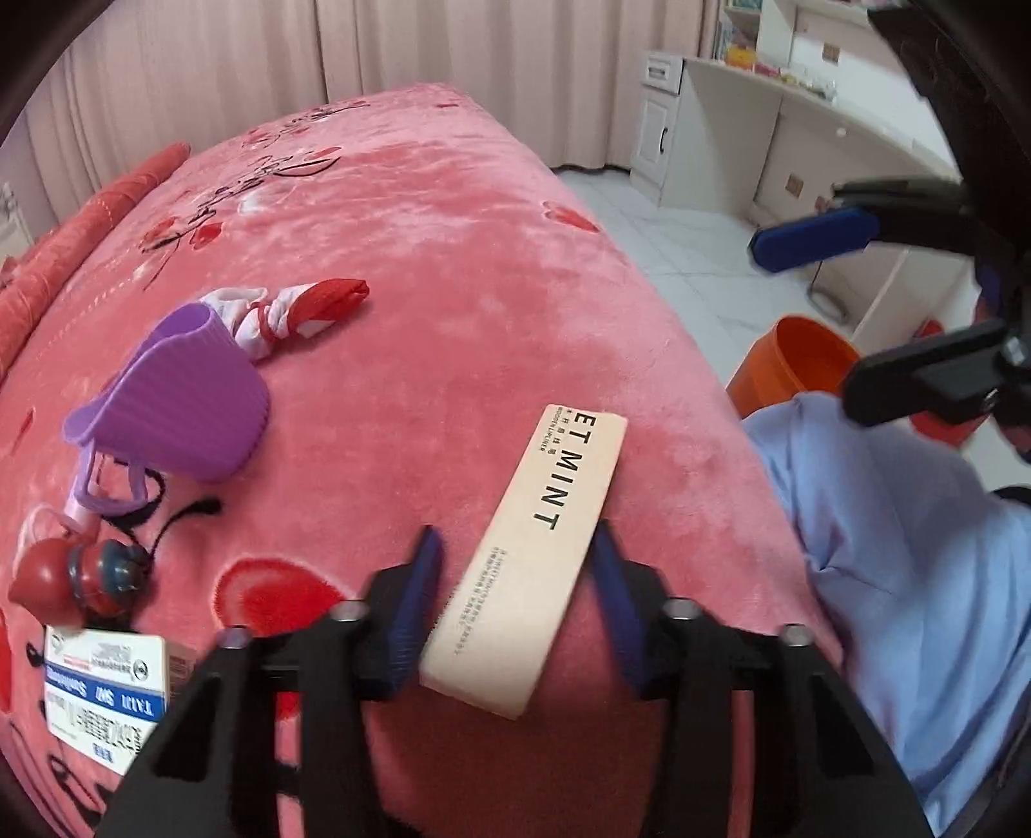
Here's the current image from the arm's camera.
(1) the mint box broader than 4 cm
Solution: nope
(2) Report the depth value at the mint box.
Solution: 9.5 cm.
